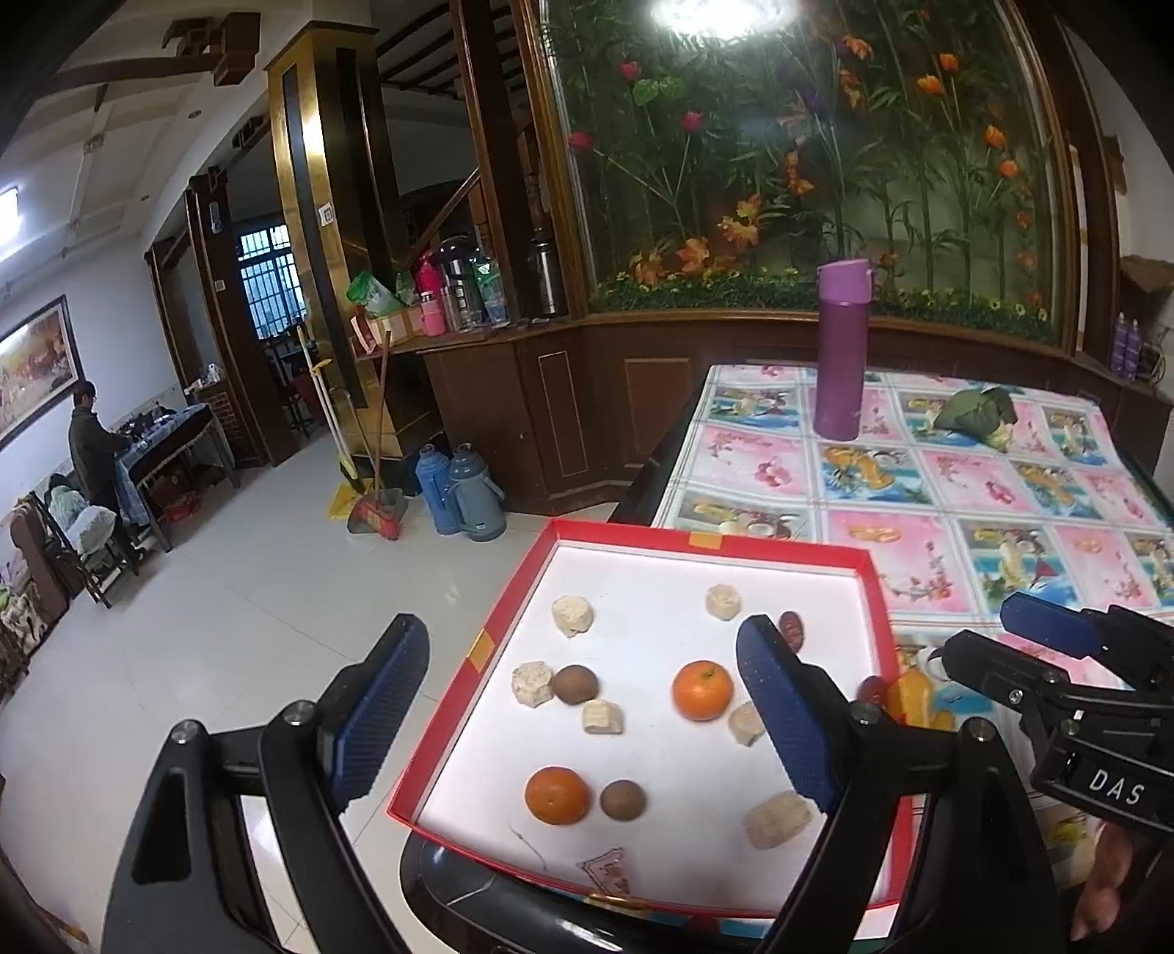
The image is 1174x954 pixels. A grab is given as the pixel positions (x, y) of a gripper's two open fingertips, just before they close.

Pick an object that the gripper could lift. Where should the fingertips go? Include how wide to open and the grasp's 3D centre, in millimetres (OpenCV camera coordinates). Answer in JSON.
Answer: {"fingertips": [[602, 754], [608, 699]], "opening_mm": 38, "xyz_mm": [13, 131, 235]}

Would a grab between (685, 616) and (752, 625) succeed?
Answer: No

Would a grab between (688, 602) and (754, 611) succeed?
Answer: Yes

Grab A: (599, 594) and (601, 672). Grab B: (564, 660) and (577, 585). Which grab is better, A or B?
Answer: B

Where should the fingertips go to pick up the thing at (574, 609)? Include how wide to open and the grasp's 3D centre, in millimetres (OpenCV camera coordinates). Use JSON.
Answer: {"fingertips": [[539, 625], [606, 614]], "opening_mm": 48, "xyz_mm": [-7, 86, 309]}

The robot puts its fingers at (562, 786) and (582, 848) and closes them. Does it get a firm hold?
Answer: No

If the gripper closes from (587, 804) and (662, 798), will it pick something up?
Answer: No

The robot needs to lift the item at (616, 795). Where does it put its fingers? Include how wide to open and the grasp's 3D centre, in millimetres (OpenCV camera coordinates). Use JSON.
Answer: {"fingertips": [[621, 848], [621, 759]], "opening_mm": 54, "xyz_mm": [20, 158, 195]}

